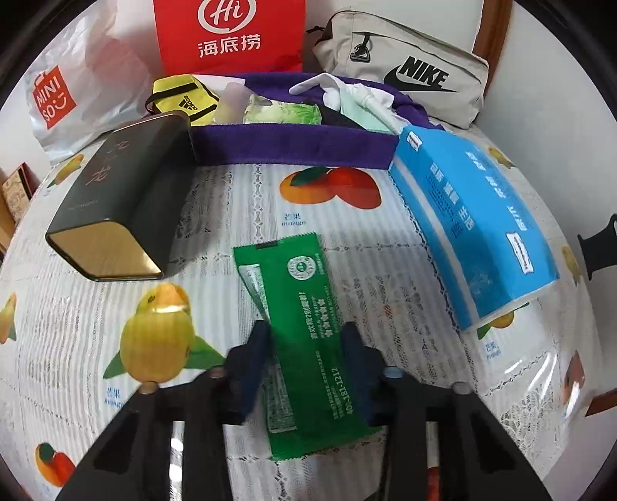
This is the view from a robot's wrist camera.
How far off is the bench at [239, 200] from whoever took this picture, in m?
0.171 meters.

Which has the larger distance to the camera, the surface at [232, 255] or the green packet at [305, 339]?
The surface at [232, 255].

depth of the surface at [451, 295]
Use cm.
14.0 centimeters.

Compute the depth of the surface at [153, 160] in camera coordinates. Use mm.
109 millimeters.

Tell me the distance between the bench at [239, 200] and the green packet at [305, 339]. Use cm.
11.4 centimeters.

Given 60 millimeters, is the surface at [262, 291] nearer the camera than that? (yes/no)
No.

